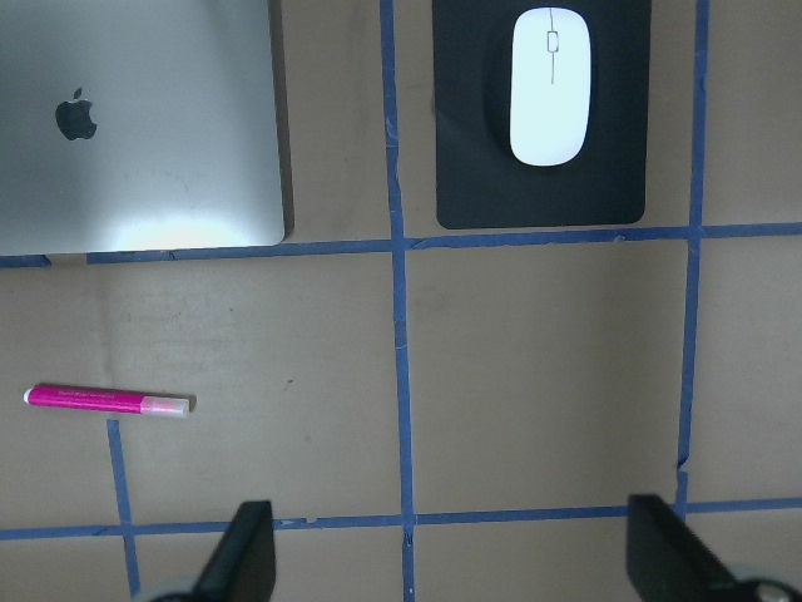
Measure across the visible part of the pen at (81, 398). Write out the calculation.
Real size ≈ 13.4 cm
Opposite edges: (24, 394), (187, 407)
Size in the image = √((187 − 24)² + (407 − 394)²) = 164 px
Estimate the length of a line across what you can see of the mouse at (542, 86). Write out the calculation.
Real size ≈ 5.9 cm
Opposite edges: (510, 86), (590, 88)
Size in the image = √((590 − 510)² + (88 − 86)²) = 80 px
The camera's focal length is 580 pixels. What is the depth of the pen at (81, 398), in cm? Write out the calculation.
Depth = focal length × real size ÷ size in the image = 580 × 13.4 ÷ 164 = 47.4 cm
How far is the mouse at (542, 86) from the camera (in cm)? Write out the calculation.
Depth = focal length × real size ÷ size in the image = 580 × 5.9 ÷ 80 = 42.8 cm
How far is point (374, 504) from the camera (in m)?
0.510
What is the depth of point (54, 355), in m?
0.484
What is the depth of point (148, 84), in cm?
43.8
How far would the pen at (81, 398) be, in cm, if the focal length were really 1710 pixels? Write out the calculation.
Depth = focal length × real size ÷ size in the image = 1710 × 13.4 ÷ 164 = 139.7 cm
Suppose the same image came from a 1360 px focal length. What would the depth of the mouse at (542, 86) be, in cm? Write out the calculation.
Depth = focal length × real size ÷ size in the image = 1360 × 5.9 ÷ 80 = 100.3 cm
